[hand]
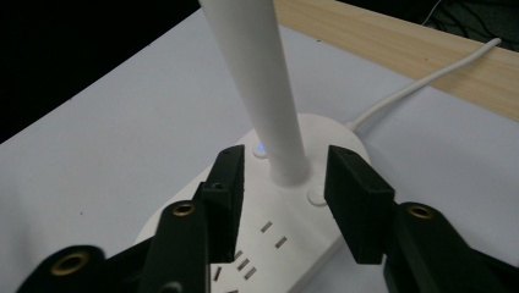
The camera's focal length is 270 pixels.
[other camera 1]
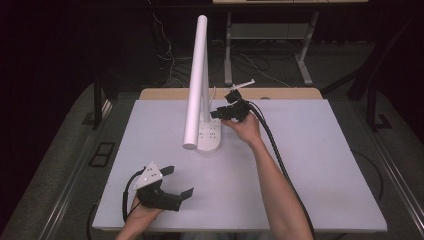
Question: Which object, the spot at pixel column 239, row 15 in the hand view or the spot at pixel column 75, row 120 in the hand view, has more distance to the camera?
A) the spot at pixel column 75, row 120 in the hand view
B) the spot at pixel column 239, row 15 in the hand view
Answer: A

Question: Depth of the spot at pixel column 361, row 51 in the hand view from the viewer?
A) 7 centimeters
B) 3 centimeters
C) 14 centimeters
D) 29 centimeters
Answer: D

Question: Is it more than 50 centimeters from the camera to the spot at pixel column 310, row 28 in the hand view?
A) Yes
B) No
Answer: B

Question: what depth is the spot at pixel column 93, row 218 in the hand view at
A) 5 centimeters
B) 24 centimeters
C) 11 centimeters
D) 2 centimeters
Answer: B

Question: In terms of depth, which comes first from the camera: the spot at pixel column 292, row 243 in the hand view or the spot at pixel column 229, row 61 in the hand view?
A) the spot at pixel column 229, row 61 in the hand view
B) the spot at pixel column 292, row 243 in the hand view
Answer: A

